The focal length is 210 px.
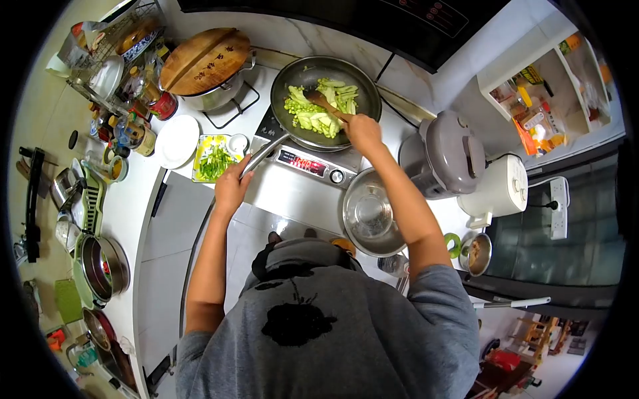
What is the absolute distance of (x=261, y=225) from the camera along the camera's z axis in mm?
1355

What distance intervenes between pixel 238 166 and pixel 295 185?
9.39 inches

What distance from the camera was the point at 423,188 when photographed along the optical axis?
26.40 inches

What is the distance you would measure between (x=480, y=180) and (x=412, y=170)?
0.284m

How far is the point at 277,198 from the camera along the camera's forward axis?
0.652 m

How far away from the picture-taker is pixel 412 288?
0.859 ft

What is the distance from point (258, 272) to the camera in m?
0.379

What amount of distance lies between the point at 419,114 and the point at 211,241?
82.9 cm

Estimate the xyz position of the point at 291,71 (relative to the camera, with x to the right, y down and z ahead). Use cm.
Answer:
(-9.2, -37.8, 57.6)

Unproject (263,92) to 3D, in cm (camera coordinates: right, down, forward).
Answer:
(-21.7, -36.7, 70.2)

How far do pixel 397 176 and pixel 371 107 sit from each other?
320 millimetres

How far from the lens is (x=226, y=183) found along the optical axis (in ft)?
1.374

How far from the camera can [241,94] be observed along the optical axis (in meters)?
0.646

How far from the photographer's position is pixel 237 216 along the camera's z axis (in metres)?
1.331

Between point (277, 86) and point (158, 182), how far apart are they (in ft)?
1.885

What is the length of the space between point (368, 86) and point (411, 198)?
1.345ft

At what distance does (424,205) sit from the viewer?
14.28 inches

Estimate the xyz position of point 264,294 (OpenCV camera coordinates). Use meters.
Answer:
(-0.084, 0.160, 0.270)
